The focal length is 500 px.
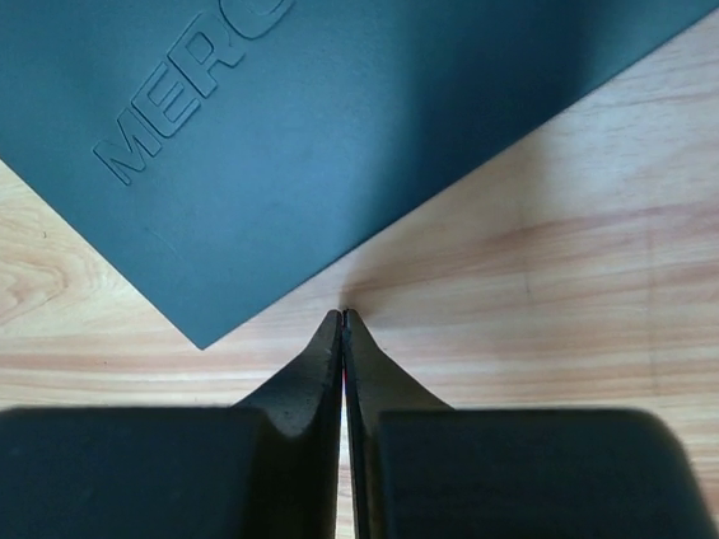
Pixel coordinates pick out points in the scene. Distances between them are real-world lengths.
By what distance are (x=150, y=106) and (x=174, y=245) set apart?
3.4cm

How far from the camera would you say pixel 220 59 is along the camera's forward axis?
0.09 metres

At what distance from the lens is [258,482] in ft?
0.11

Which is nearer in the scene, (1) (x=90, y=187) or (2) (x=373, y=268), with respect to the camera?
(1) (x=90, y=187)

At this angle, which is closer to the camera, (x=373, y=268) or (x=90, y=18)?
(x=90, y=18)

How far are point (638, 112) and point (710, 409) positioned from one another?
8.8cm

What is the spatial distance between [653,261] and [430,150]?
0.212ft

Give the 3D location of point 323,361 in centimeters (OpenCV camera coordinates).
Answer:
(-0.7, 1.9, 10.3)

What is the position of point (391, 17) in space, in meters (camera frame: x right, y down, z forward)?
(0.006, -0.044, 0.084)

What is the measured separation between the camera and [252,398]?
0.09 m

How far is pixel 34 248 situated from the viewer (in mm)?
170

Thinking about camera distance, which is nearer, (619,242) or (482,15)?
(482,15)

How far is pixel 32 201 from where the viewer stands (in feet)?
0.52

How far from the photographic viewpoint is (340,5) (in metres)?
0.08

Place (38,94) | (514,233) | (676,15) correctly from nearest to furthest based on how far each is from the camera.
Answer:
(676,15), (38,94), (514,233)

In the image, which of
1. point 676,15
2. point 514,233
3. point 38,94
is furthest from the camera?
point 514,233

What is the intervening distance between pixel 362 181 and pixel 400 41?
0.092 ft

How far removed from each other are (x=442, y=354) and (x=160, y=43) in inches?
4.33

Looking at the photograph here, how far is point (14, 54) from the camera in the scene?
0.10m

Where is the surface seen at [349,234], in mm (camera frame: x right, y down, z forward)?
(-2, -8, 109)

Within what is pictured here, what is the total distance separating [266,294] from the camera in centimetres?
12.2

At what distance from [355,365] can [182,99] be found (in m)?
0.07

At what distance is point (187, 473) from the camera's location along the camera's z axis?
32 millimetres
